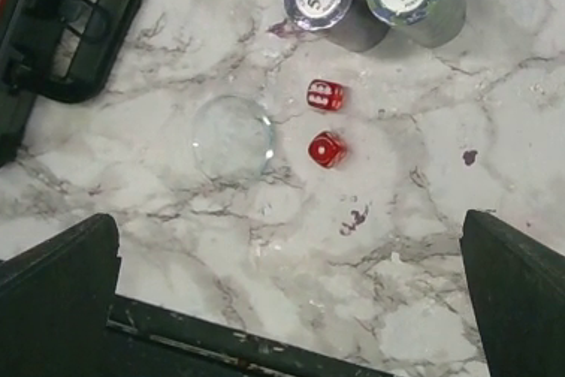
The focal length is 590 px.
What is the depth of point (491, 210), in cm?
33.7
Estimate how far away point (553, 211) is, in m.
0.32
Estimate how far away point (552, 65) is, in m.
0.32
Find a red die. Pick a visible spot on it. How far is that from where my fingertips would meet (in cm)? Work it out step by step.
Where the fingertips would meet: at (289, 229), depth: about 14.9 cm
Red die: at (326, 148), depth: about 36.2 cm
Forward = object depth - fingertip depth = 36.2 - 14.9 = 21.3 cm
Right of the fingertips: about 1.5 cm
Down from the fingertips: about -2.2 cm
Total distance = sqrt(forward^2 + right^2 + down^2) = sqrt(21.3^2 + 1.5^2 + (-2.2)^2) = 21.5 cm
